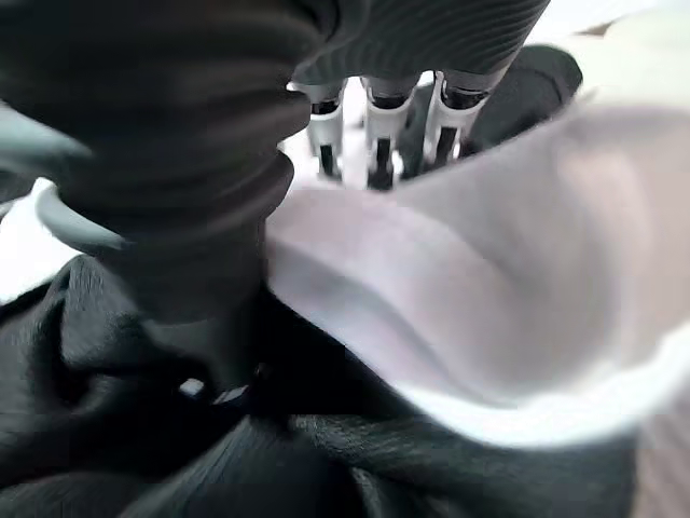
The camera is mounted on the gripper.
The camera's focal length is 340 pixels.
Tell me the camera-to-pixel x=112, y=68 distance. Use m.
Approx. 0.04 metres.
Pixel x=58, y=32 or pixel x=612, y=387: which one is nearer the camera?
Pixel x=58, y=32.
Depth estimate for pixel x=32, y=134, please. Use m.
Approx. 0.05 metres.
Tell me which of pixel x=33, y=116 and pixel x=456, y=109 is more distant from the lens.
Pixel x=456, y=109.
